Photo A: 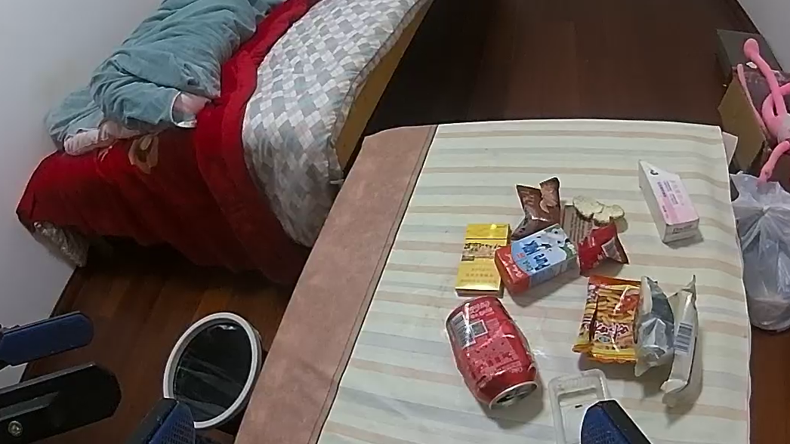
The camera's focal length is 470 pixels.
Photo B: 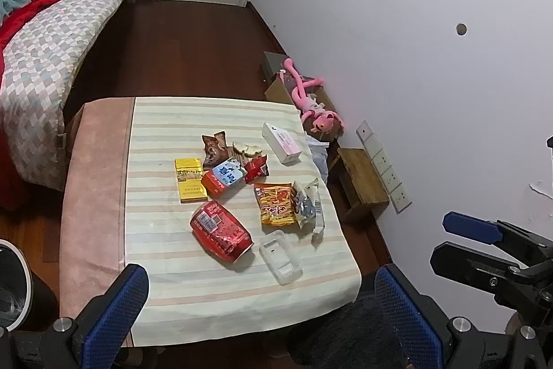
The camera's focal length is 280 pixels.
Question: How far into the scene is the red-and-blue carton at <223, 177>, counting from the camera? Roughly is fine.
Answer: It's 55 cm away.

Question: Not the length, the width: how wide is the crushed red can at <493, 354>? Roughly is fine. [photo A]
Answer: That'd be about 7 cm.

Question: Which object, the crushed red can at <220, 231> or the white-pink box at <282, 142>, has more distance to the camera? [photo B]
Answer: Farther: the white-pink box

